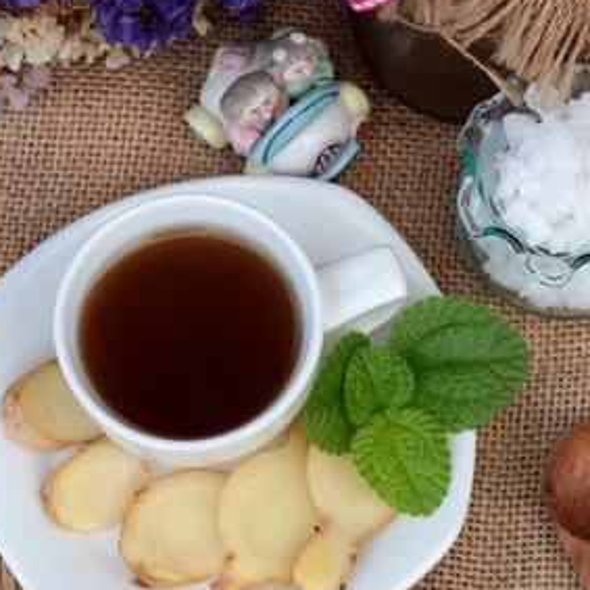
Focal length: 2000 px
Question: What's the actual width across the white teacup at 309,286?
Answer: approx. 3.1in

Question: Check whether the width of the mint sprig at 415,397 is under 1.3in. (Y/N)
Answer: N

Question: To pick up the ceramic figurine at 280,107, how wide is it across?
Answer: approx. 2.1in

